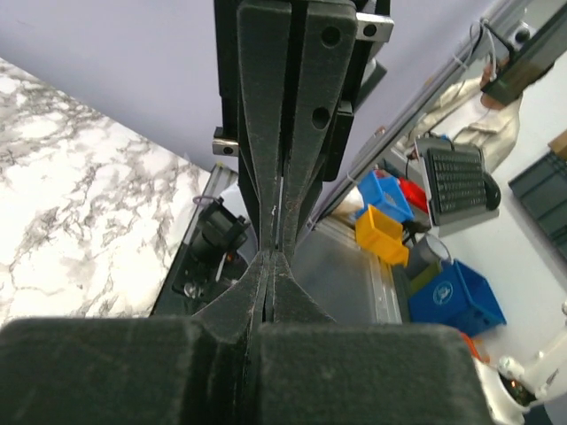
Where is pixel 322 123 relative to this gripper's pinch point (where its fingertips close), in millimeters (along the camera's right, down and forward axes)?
(23, -60, 6)

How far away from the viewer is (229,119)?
0.198 meters

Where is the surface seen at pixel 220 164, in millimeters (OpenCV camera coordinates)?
(-170, -136, 897)

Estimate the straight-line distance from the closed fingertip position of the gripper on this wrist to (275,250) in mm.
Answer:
8

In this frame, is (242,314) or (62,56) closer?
(242,314)

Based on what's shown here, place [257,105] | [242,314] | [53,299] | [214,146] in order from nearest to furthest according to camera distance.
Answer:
[242,314], [257,105], [214,146], [53,299]

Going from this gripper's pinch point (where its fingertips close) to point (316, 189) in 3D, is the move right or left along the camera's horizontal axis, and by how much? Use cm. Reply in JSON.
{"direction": "right", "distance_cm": 2.4}

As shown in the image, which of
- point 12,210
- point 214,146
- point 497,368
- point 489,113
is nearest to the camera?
point 214,146

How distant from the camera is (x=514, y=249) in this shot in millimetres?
2315

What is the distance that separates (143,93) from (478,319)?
215.7 cm

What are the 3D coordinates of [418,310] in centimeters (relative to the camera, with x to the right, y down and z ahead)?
(90.1, 63.5, 234.4)

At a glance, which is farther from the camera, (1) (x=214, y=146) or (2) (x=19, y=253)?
(2) (x=19, y=253)

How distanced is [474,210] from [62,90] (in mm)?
980

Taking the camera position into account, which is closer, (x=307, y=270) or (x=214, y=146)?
(x=214, y=146)

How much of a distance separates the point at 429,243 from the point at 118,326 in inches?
114.56

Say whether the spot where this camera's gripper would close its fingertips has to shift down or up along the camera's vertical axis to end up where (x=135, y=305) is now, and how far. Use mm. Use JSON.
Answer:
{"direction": "down", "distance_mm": 121}

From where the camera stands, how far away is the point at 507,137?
1351mm

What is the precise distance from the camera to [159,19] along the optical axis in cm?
68.9

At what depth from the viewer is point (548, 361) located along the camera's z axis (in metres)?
0.770

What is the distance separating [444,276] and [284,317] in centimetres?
249.7

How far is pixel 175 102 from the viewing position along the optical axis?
31.25 inches

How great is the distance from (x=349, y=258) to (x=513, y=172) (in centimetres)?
223.2

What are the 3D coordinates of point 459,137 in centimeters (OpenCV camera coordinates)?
(72.2, -32.9, 143.4)

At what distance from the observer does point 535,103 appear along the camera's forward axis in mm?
2581

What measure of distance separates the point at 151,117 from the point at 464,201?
734mm

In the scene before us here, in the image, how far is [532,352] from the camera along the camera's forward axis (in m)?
1.947

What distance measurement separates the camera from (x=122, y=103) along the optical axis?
80.2cm
